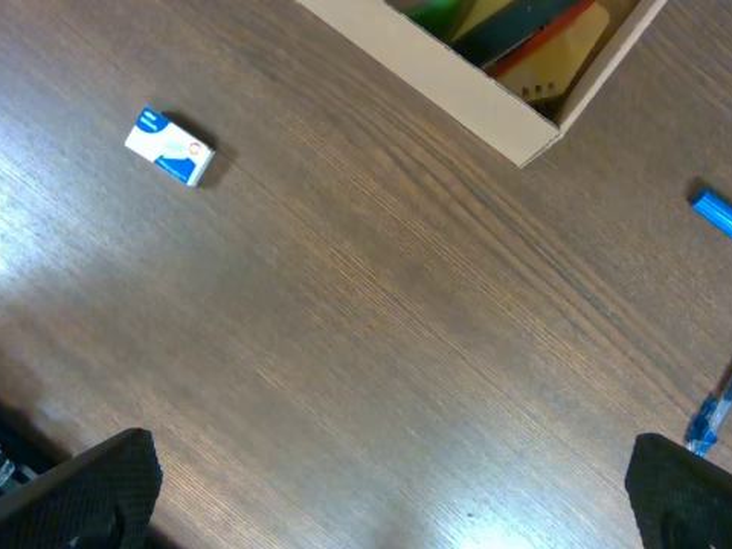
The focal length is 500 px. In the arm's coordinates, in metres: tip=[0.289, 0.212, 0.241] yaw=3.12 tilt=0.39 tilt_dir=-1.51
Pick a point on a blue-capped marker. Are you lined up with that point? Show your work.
Blue-capped marker: at (726, 218)
Spot straight below the gripper: (407, 308)
Error right in the picture ~ 0.207 m
Error up in the picture ~ 0.062 m
Picture right, in the arm's axes = (cos(yaw), sin(yaw)) = (cos(3.12), sin(3.12)) = (-1.000, 0.022)
Picture up, in the arm's axes = (-sin(yaw), cos(yaw)) = (-0.022, -1.000)
Move = error right * picture right + error up * picture up = 0.207 * (-1.000, 0.022) + 0.062 * (-0.022, -1.000) = (-0.208, -0.057) m
New position = tip + move = (0.289, 0.212) + (-0.208, -0.057) = (0.081, 0.155) m
Length of the move = sqrt((-0.208)**2 + (-0.057)**2) = 0.216 m
Lined up (within 0.02 m)? 0.216 >= 0.02, so no
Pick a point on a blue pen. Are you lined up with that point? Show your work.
Blue pen: at (709, 418)
Spot straight below the gripper: (407, 308)
Error right in the picture ~ 0.207 m
Error up in the picture ~ -0.073 m
Picture right, in the arm's axes = (cos(yaw), sin(yaw)) = (cos(3.12), sin(3.12)) = (-1.000, 0.022)
Picture up, in the arm's axes = (-sin(yaw), cos(yaw)) = (-0.022, -1.000)
Move = error right * picture right + error up * picture up = 0.207 * (-1.000, 0.022) + (-0.073) * (-0.022, -1.000) = (-0.205, 0.078) m
New position = tip + move = (0.289, 0.212) + (-0.205, 0.078) = (0.084, 0.290) m
Length of the move = sqrt((-0.205)**2 + 0.078**2) = 0.219 m
Lined up (within 0.02 m)? 0.219 >= 0.02, so no
